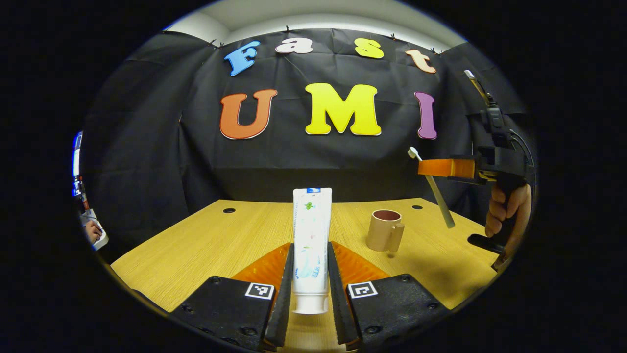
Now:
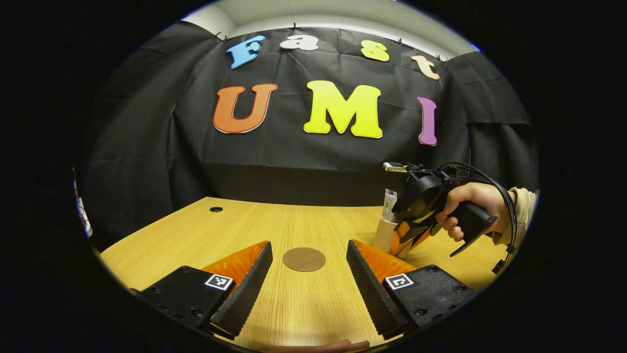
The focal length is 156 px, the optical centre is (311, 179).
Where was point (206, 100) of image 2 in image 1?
[211, 108]
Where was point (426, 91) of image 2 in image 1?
[423, 86]
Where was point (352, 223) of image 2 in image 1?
[355, 218]
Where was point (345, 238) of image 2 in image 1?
[348, 234]
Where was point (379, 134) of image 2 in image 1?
[378, 131]
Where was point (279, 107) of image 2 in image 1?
[281, 111]
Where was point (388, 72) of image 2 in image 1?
[384, 69]
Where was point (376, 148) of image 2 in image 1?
[376, 145]
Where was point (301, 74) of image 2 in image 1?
[298, 78]
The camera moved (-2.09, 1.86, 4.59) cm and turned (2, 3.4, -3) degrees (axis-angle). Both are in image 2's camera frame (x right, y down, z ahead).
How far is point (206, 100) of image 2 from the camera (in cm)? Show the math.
Match in image 1: (211, 108)
Lens distortion: too large to triangulate
Depth by eye ~ 51.5 cm
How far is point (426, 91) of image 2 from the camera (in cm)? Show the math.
Match in image 1: (423, 86)
Lens distortion: too large to triangulate
Depth by eye ~ 59.4 cm
